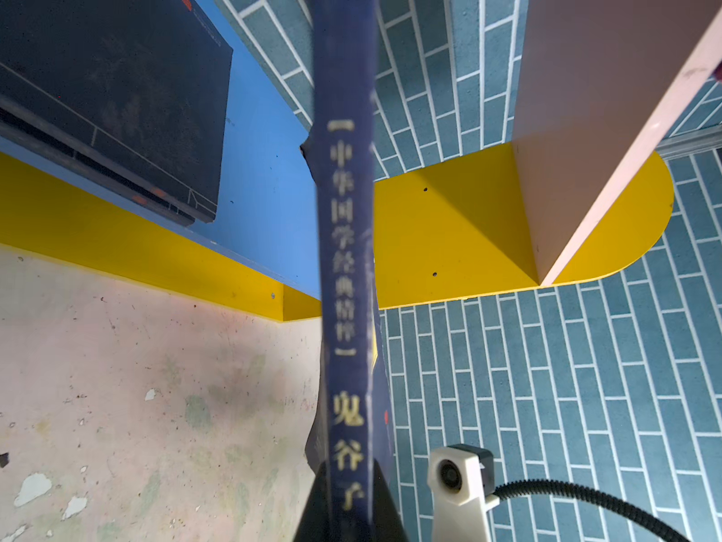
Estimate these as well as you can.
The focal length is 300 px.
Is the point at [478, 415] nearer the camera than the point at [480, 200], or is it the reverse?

point at [480, 200]

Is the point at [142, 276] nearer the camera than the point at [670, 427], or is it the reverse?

point at [142, 276]

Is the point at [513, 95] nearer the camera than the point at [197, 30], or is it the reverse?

point at [197, 30]

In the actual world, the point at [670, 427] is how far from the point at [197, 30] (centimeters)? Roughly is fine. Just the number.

90

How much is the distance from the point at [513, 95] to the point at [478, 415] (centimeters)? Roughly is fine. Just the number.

62

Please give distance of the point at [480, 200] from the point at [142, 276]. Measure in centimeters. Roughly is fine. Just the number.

42

